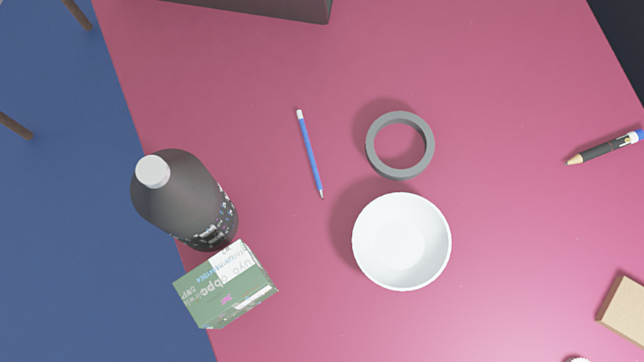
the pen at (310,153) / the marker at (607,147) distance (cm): 42.5
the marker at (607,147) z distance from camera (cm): 95.4
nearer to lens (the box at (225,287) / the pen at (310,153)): box
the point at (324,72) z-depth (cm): 100.2
